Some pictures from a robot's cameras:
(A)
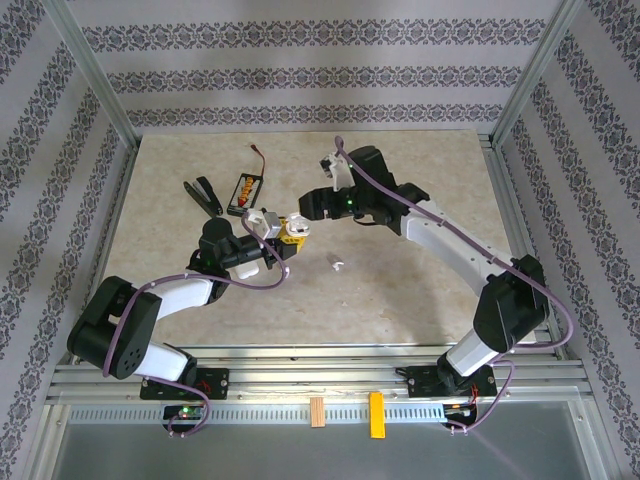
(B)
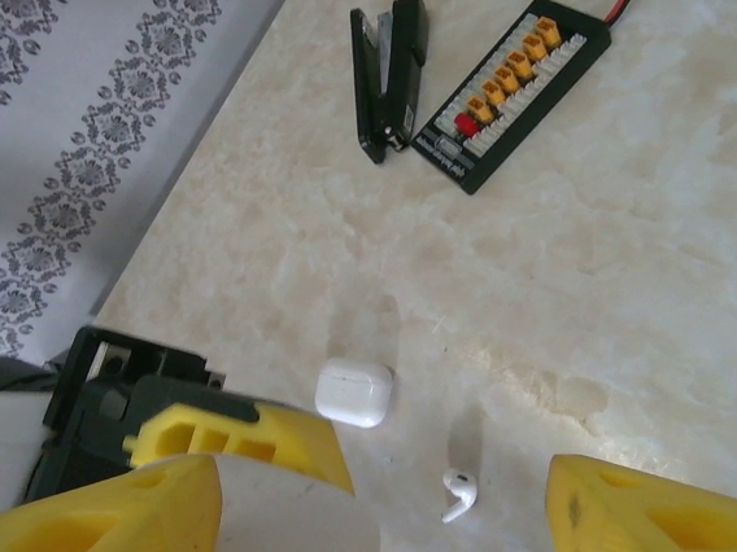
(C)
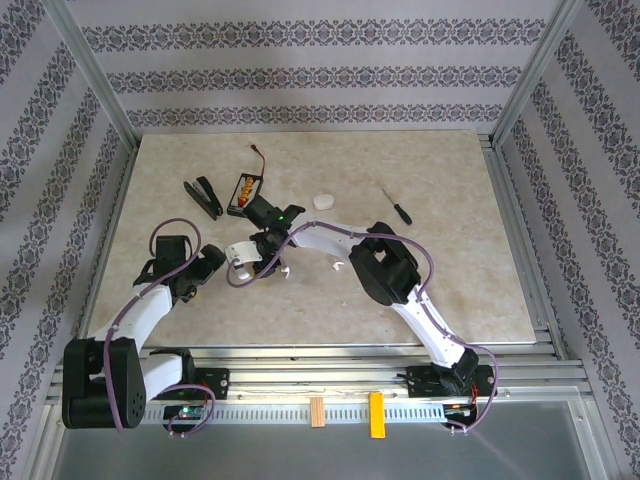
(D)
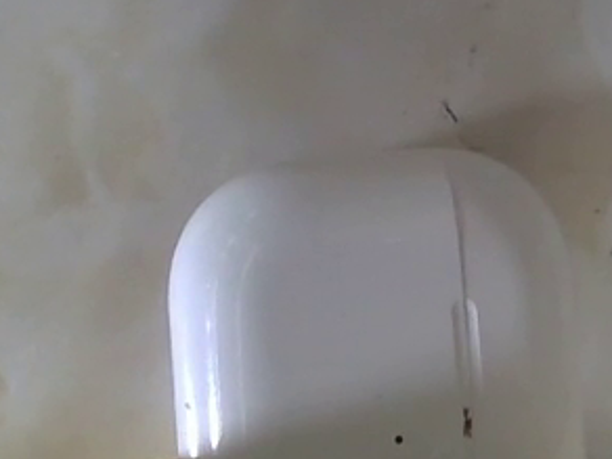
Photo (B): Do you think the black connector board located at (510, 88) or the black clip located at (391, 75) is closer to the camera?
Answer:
Should be the black connector board.
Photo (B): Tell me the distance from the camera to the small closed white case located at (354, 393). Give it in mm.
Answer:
It's 350 millimetres away.
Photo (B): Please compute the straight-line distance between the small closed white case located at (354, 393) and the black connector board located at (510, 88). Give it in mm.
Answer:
I'd say 242 millimetres.
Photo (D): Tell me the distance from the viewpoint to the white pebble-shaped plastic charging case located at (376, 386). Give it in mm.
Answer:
Around 82 millimetres.
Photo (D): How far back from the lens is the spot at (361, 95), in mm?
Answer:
The depth is 106 millimetres.
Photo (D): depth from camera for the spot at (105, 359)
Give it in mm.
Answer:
The depth is 102 millimetres.
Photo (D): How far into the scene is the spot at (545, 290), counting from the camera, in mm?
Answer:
Somewhere near 85 millimetres.
